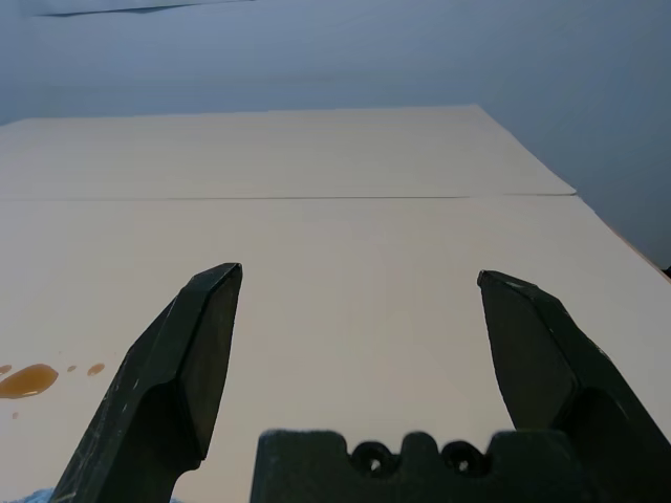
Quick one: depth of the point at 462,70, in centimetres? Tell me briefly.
From the viewpoint of this photo, the point at 462,70 is 85.9 cm away.
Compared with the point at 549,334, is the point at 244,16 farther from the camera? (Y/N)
Y.
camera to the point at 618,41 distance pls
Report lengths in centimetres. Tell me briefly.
Relative to the camera, the point at 618,41 sits at a depth of 82.1 cm.
